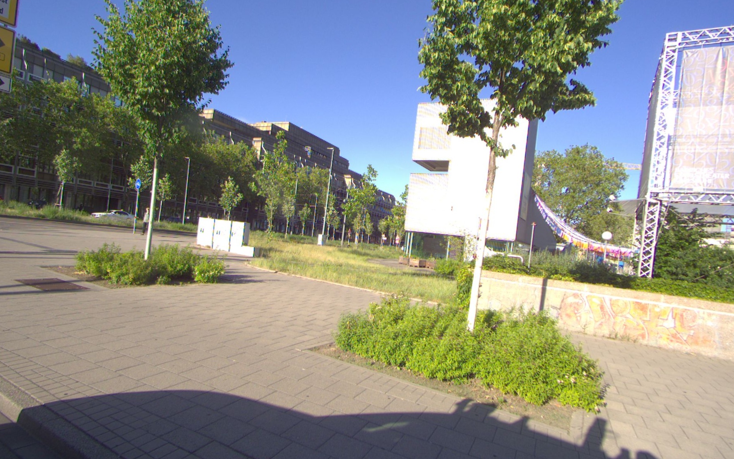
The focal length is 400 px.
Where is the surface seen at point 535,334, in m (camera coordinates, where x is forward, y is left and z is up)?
(5.31, -2.23, -1.34)

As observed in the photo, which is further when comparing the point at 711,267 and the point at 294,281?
the point at 711,267

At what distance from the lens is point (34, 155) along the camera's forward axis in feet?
187

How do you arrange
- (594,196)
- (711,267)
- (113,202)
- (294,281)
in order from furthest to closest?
(113,202), (594,196), (711,267), (294,281)

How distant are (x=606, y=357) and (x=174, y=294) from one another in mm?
7168

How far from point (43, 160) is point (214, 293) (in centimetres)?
6264

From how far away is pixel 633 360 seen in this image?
6093mm

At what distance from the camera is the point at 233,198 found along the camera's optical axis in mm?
42413

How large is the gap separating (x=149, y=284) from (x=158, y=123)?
3.39 m

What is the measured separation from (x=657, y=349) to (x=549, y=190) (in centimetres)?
7396

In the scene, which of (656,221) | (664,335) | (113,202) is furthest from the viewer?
(113,202)

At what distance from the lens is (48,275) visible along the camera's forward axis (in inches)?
301

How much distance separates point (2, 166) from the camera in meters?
53.7

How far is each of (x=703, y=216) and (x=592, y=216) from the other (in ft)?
188

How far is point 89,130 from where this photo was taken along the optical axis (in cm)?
5206

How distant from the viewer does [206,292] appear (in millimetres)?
7660

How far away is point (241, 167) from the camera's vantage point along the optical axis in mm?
77724

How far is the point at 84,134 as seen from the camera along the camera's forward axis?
49.6 meters

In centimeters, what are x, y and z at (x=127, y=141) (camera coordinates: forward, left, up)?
(6484, 3796, 1329)

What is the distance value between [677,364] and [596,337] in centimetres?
160

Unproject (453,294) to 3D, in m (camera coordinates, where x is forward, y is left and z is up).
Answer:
(10.91, -2.35, -1.71)

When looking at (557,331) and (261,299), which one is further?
(261,299)

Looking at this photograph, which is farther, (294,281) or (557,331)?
(294,281)
